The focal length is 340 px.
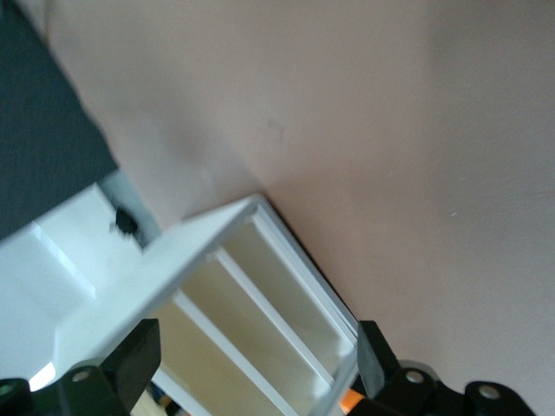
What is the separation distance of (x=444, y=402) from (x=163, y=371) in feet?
1.00

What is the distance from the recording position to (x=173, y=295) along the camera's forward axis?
35.3 centimetres

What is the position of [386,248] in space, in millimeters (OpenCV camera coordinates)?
(110, 38, 348)

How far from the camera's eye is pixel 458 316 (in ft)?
1.12

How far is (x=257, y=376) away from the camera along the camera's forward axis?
15.52 inches

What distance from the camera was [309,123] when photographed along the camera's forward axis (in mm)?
309

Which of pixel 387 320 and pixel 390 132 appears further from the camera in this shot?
pixel 387 320

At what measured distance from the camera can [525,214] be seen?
9.10 inches

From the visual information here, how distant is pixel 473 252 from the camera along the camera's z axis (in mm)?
280

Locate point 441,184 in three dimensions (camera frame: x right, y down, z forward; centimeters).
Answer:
(12.5, -2.1, 25.9)

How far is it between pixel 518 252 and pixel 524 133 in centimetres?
9.9

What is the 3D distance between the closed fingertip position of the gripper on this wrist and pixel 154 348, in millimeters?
48

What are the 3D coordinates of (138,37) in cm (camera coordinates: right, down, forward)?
(-16.8, -20.6, 39.4)

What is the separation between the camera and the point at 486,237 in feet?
0.86

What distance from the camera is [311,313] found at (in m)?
0.51

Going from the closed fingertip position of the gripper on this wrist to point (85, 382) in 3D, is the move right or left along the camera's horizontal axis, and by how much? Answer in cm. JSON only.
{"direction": "left", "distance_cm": 4.8}

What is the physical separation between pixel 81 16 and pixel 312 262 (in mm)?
451

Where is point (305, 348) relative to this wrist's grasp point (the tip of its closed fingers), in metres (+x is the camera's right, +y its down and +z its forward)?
(0.044, 0.119, 0.279)

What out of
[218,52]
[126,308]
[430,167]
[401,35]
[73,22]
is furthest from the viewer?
[73,22]

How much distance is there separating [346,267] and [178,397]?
235 mm

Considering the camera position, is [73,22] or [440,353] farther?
[73,22]

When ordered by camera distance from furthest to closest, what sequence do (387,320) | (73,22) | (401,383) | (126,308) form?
(73,22)
(387,320)
(126,308)
(401,383)

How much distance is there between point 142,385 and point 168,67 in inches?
14.24

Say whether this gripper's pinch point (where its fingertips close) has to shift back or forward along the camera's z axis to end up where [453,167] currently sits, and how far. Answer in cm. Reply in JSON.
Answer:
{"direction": "forward", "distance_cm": 8.1}

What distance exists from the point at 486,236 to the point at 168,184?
0.51m

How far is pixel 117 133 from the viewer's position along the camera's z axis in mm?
621

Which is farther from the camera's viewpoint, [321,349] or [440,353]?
[321,349]
